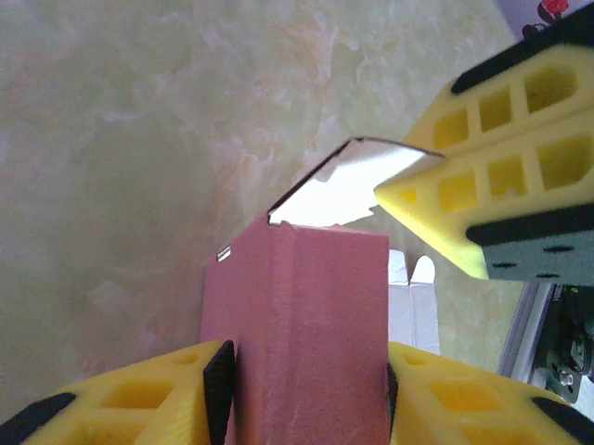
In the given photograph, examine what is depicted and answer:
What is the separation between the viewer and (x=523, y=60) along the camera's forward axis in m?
0.088

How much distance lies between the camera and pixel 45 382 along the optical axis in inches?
5.90

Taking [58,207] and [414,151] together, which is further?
[58,207]

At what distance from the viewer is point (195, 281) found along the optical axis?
7.48 inches

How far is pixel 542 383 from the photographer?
13.99 inches

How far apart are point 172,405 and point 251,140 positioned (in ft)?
0.594

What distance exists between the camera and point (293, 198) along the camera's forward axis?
0.108 meters

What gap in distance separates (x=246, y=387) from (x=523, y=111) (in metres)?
0.090

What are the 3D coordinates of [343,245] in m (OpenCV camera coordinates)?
(0.010, 0.005, 0.076)

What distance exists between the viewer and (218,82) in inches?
8.52

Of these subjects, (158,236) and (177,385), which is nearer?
(177,385)

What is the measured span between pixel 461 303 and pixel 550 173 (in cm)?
25.4

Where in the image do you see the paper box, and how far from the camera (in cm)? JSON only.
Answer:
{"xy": [311, 324], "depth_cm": 7.2}

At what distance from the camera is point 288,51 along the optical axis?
0.249 meters

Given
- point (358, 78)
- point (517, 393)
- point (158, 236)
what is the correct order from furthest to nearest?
point (358, 78) → point (158, 236) → point (517, 393)

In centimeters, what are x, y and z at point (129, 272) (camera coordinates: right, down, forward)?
(-8.0, 2.4, 17.4)

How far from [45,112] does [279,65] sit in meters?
0.141

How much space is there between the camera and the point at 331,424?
70mm
